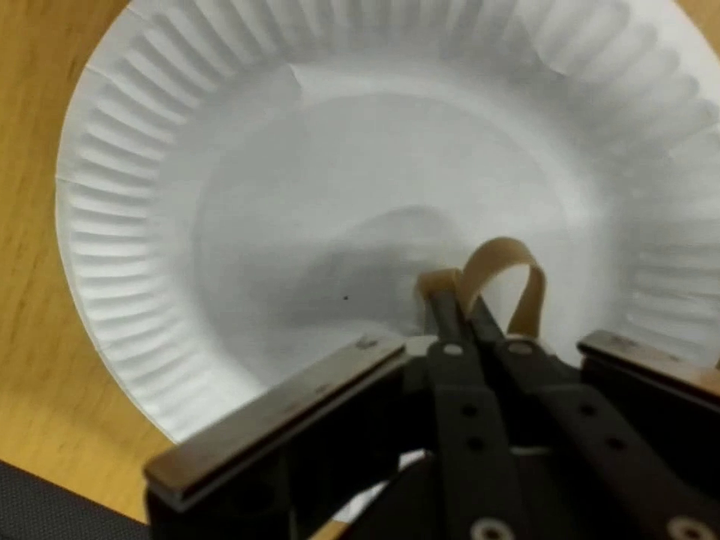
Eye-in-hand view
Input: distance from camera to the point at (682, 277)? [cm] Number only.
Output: 16.9
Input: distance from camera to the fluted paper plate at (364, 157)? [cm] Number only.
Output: 17.4
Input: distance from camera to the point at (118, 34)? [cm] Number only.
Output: 15.9
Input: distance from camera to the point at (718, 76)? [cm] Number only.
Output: 14.3
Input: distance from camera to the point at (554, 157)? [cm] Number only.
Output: 16.9
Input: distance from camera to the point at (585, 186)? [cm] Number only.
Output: 17.1
